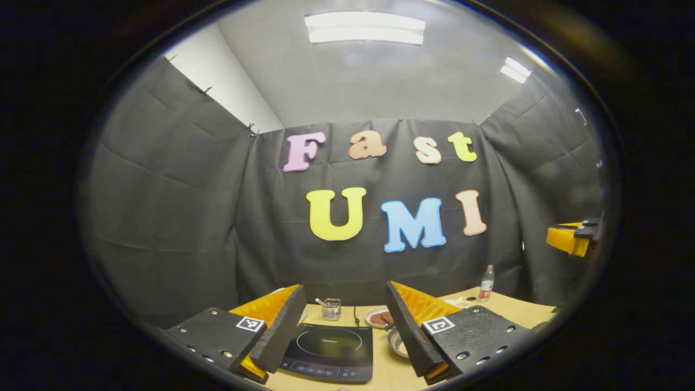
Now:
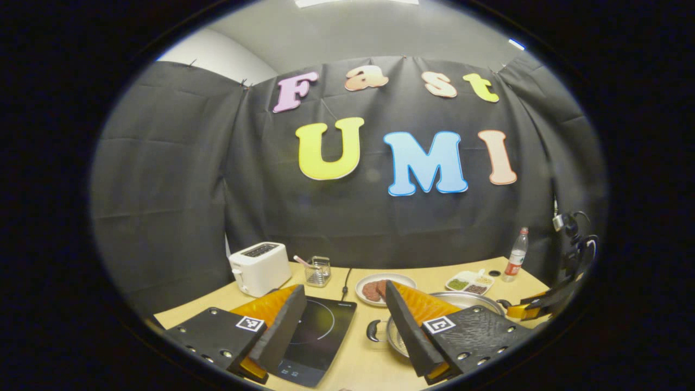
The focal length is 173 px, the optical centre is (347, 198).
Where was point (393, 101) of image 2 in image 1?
[390, 168]
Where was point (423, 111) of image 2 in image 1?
[413, 178]
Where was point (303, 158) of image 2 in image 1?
[314, 221]
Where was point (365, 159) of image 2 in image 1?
[366, 223]
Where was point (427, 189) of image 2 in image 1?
[414, 245]
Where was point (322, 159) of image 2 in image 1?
[331, 223]
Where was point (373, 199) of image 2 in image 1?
[372, 254]
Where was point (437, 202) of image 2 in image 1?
[422, 254]
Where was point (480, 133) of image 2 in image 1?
[457, 195]
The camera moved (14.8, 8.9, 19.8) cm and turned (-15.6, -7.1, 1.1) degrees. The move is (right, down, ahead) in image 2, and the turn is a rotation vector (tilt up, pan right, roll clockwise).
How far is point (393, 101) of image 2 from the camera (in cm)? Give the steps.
Match in image 1: (390, 168)
Lens distortion: too large to triangulate
Depth by eye ~ 72.5 cm
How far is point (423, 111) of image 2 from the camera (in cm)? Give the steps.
Match in image 1: (413, 178)
Lens distortion: too large to triangulate
Depth by eye ~ 69.6 cm
